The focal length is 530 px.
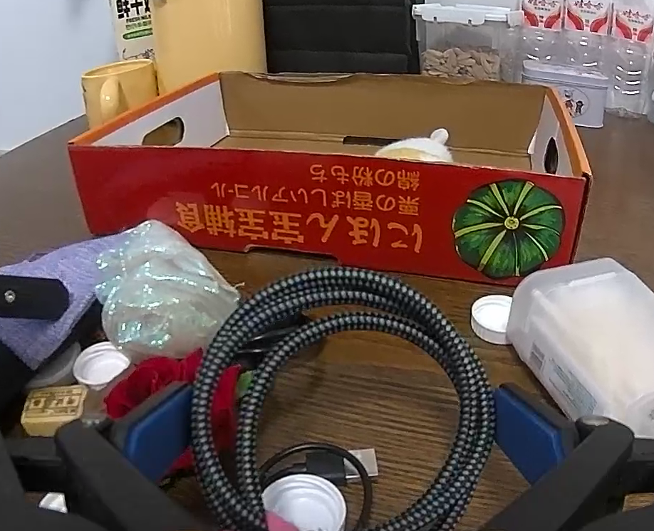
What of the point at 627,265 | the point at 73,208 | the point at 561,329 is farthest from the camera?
the point at 73,208

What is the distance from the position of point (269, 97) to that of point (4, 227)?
280mm

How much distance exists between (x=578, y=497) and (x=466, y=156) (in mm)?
429

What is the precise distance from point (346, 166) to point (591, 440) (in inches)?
8.32

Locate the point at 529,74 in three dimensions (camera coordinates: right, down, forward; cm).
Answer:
(23.5, -22.4, 55.9)

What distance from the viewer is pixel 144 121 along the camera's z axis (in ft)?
1.32

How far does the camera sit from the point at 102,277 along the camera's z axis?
0.22 m

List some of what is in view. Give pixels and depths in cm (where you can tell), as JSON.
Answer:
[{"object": "red box", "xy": [330, 208], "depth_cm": 29.0}, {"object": "braided cable", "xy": [344, 386]}]

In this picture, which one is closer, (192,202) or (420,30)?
(192,202)

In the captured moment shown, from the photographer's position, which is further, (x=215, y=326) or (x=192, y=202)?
(x=192, y=202)

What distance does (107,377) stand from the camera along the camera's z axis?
0.725ft

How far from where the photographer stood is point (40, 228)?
0.38m

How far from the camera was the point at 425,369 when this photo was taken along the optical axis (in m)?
0.23

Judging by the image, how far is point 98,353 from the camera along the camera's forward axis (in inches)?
9.26

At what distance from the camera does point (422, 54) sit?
1.963 ft

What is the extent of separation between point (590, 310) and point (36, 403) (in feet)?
0.79

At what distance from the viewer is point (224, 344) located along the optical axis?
5.41 inches

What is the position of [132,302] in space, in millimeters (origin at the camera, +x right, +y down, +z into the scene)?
(-82, 15, 215)
